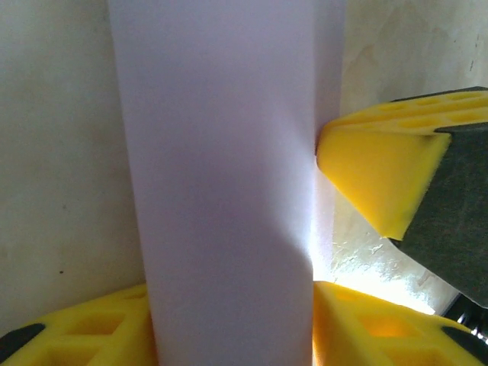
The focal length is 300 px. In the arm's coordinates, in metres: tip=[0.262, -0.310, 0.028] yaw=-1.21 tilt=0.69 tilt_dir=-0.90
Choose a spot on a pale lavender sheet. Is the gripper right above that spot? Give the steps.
Pale lavender sheet: pixel (217, 72)
Spot straight below the gripper: (241, 295)
Offset right in the picture ≈ -0.018 m
Offset up in the picture ≈ 0.063 m
Picture right, in the arm's axes = (cos(yaw), sin(yaw)) = (cos(-1.21), sin(-1.21)) = (0.353, -0.936)
Picture up, in the arm's axes = (-sin(yaw), cos(yaw)) = (0.936, 0.353)
Move = offset right × picture right + offset up × picture up = -0.018 × (0.353, -0.936) + 0.063 × (0.936, 0.353) = (0.053, 0.039) m
Goal = tip + move = (0.262, -0.310) + (0.053, 0.039) = (0.315, -0.271) m
Length of the move = √(0.053² + 0.039²) = 0.066 m
Lined up (within 0.02 m)? 0.066 ≥ 0.02, so no
